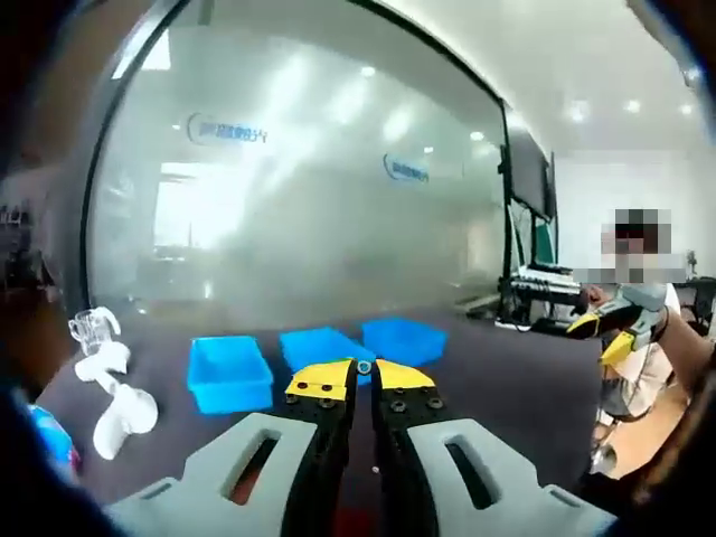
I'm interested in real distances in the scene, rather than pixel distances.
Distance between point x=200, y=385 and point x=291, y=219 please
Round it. 49 cm.
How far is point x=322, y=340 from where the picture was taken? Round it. 46 cm.
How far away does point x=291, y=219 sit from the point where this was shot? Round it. 62 cm.
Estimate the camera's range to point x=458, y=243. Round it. 107 cm.
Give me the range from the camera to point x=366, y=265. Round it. 77 cm.
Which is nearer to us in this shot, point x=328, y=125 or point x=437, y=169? Point x=328, y=125.
